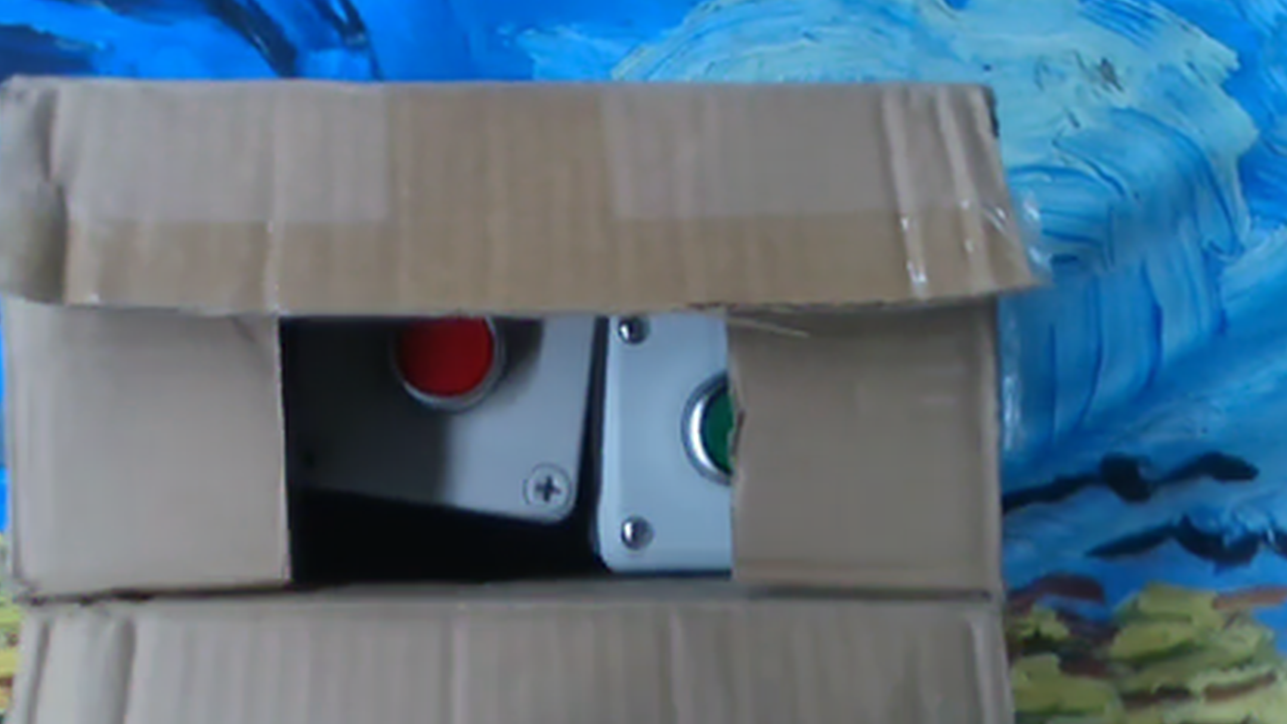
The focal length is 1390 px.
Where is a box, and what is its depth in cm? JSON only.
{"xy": [771, 700], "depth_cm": 27.5}
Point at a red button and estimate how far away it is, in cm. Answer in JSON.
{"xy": [450, 348], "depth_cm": 33.5}
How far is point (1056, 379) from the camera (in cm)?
43.5
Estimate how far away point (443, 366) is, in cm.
33.6
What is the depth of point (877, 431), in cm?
29.1
